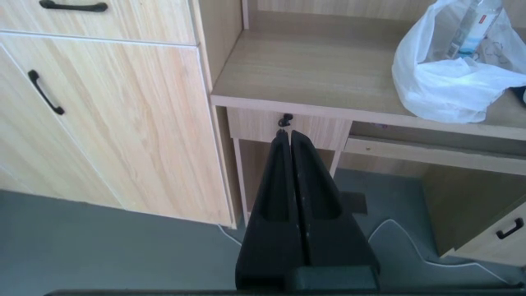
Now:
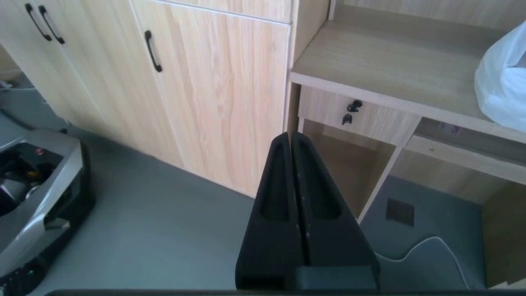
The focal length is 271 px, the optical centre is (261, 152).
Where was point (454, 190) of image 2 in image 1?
[396, 170]
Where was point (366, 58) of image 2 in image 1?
[289, 67]
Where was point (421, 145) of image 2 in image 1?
[357, 146]
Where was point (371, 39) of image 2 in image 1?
[291, 45]
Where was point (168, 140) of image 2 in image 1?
[96, 183]
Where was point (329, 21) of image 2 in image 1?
[245, 31]
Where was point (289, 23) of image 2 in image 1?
[196, 45]
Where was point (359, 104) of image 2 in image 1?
[290, 117]
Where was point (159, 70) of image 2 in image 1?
[61, 112]
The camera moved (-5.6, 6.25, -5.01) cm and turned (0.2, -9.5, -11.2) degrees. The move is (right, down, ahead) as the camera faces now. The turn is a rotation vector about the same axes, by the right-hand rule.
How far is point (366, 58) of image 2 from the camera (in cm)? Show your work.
Same point in image 1: (289, 67)
Lens distortion: small
With the camera's turn undone = (289, 67) rotated by (-0.2, 9.5, 11.2) degrees = (352, 77)
Parallax in y = 77 - 58 = 19 px
Pixels from centre = 77 - 152 = -75 px
Depth = (focal length * move down - pixels from centre * move ahead) / parallax = (271 * 6.25 - (-75) * (-5.01)) / 19 = (1693.75 - 375.75) / 19 = 1318 / 19 = 69.4 cm
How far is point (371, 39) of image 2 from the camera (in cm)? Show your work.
Same point in image 1: (291, 45)
Lens distortion: small
With the camera's turn undone = (291, 45) rotated by (-0.2, 9.5, 11.2) degrees = (359, 55)
Parallax in y = 55 - 39 = 16 px
Pixels from centre = 55 - 152 = -97 px
Depth = (focal length * move down - pixels from centre * move ahead) / parallax = (271 * 6.25 - (-97) * (-5.01)) / 16 = (1693.75 - 485.97) / 16 = 1207.78 / 16 = 75.5 cm
